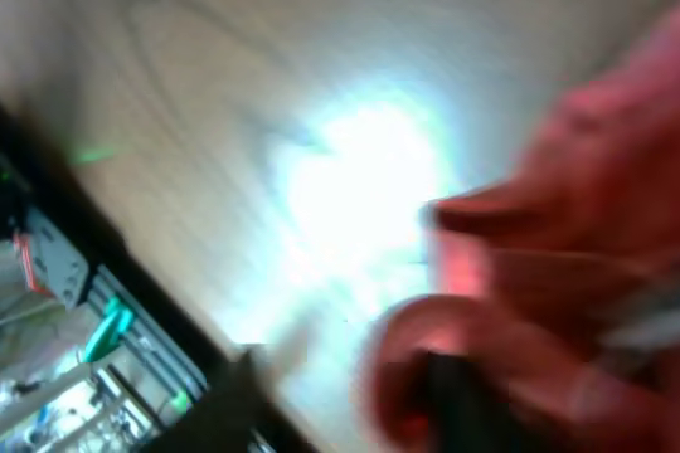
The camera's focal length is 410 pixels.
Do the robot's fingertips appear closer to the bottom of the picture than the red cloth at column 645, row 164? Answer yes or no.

yes

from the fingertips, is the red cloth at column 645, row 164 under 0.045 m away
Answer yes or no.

no

